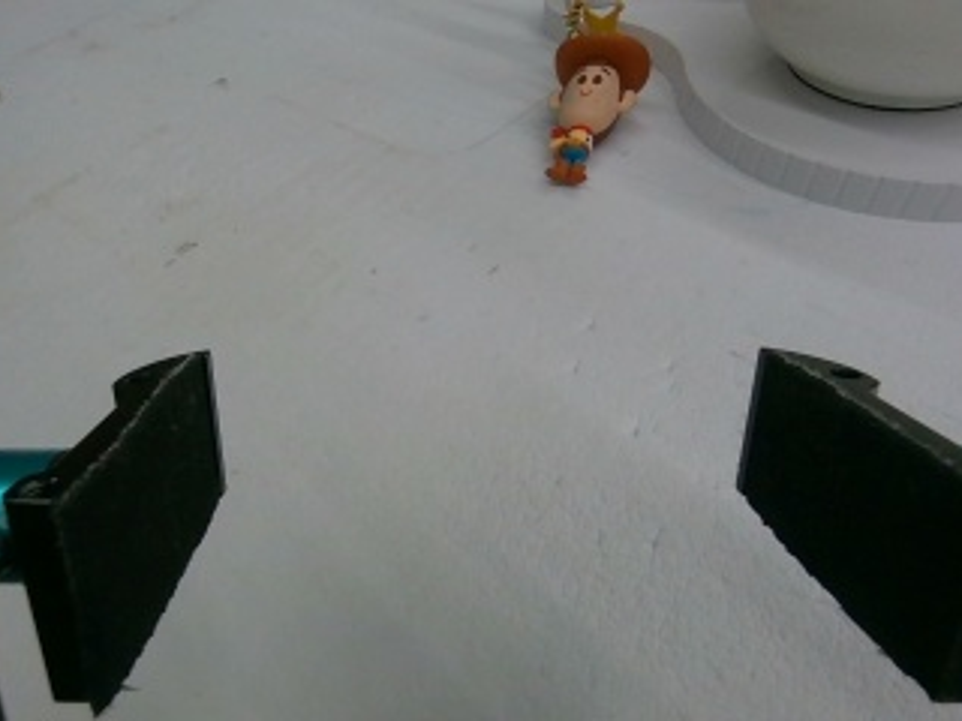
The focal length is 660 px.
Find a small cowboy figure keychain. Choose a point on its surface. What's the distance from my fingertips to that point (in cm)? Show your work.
Where the fingertips would meet: at (462, 398), depth ≈ 11.2 cm
Small cowboy figure keychain: at (605, 58), depth ≈ 27.1 cm
Forward = object depth - fingertip depth = 27.1 - 11.2 = 15.9 cm
Right of the fingertips ≈ 7.2 cm
Down from the fingertips ≈ -13.2 cm
Distance = sqrt(forward^2 + right^2 + down^2) = sqrt(15.9^2 + 7.2^2 + (-13.2)^2) = 21.9 cm
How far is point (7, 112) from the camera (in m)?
0.376
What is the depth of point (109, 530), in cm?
7.1
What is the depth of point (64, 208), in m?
0.299
